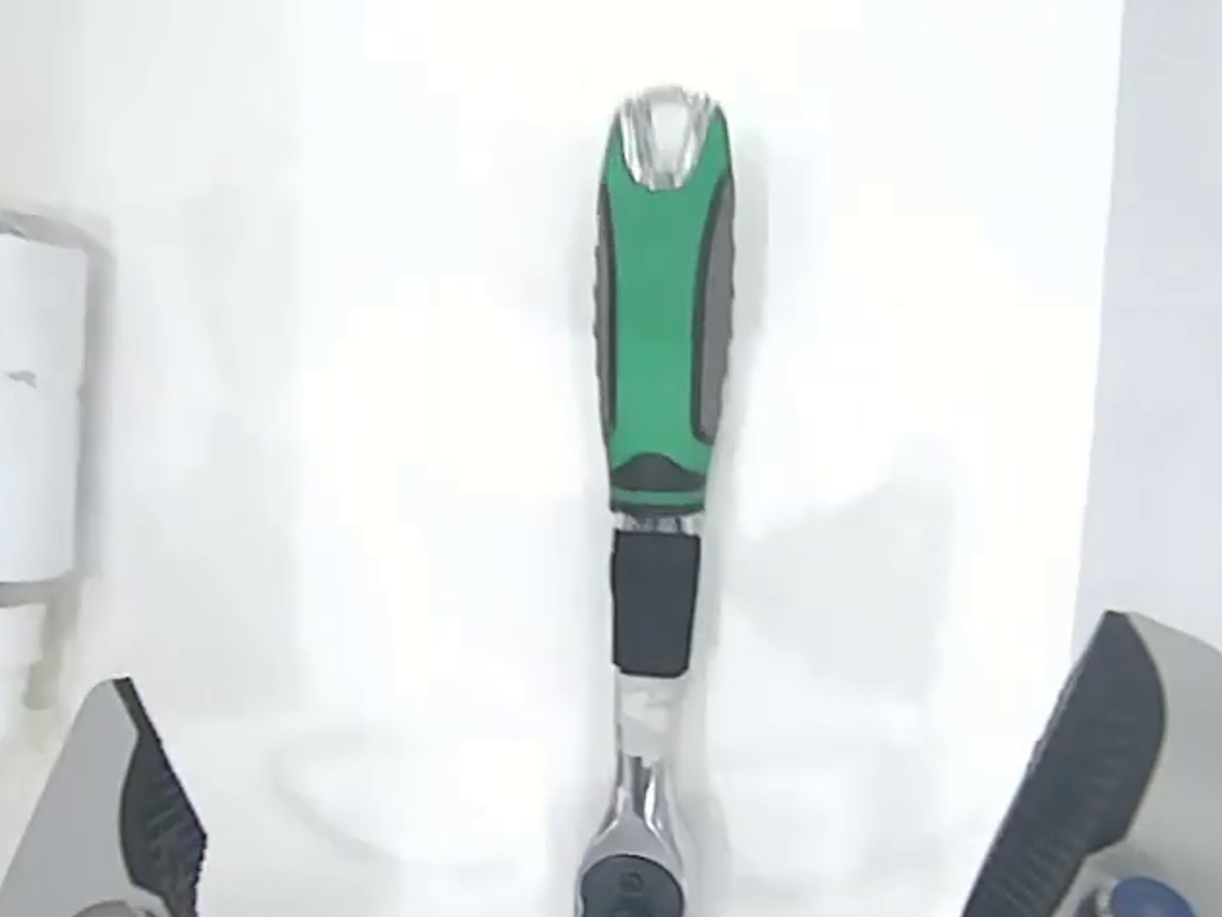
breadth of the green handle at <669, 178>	28 mm.
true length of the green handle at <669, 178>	88 mm.
